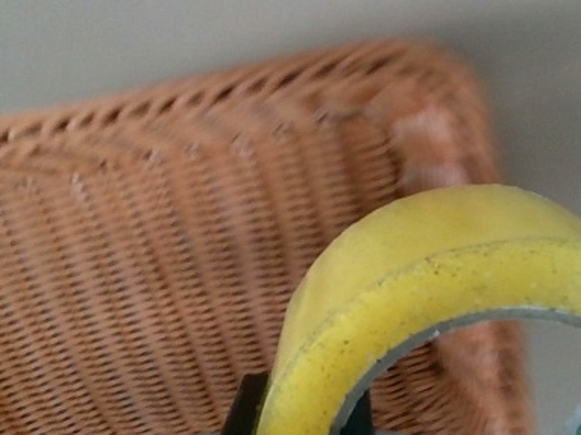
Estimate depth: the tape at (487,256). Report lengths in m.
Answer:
about 0.114 m
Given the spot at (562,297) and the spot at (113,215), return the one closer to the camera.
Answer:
the spot at (562,297)
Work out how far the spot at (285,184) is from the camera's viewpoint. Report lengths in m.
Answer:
about 0.278 m
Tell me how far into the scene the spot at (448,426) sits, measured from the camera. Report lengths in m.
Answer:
about 0.310 m
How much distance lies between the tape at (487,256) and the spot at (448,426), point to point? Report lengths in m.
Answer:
about 0.226 m
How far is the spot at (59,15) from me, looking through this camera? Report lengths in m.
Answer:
about 0.264 m
